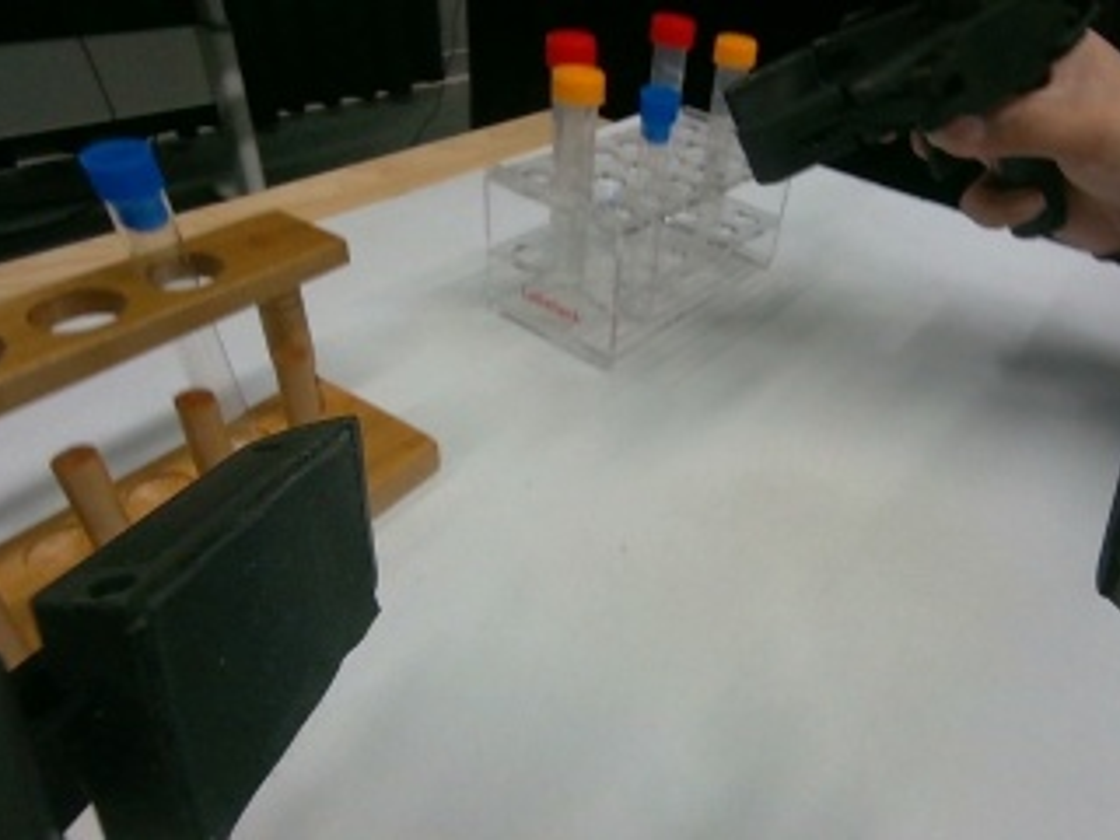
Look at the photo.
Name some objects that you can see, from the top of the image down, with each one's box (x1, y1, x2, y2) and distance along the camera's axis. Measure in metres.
- test tube with red cap: [651, 10, 696, 91]; 0.377 m
- test tube with red cap: [546, 28, 598, 66]; 0.325 m
- test tube with orange cap: [550, 63, 606, 280]; 0.305 m
- test tube with blue cap: [630, 84, 682, 308]; 0.310 m
- clear plastic test tube rack: [483, 105, 791, 368]; 0.416 m
- test tube with blue cap: [77, 136, 248, 424]; 0.194 m

